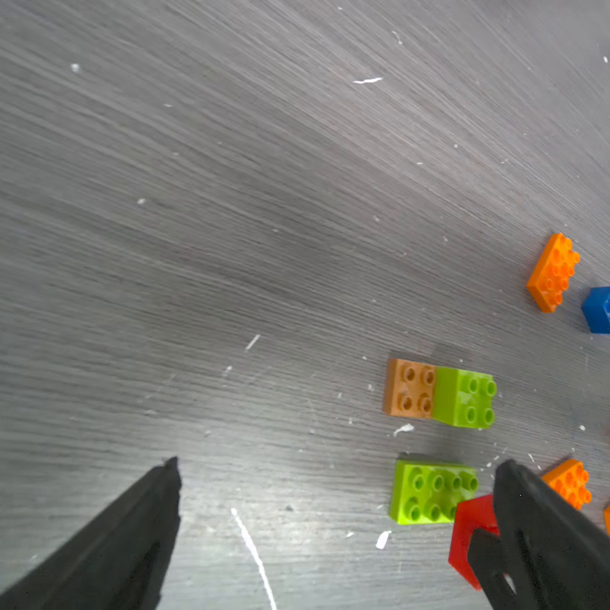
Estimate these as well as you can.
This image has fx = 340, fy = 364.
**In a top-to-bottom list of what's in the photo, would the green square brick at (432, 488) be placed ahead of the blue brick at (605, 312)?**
no

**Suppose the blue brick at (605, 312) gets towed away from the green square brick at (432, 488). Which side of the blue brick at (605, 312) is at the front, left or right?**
right

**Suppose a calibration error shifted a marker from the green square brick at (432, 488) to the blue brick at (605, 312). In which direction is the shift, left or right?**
right

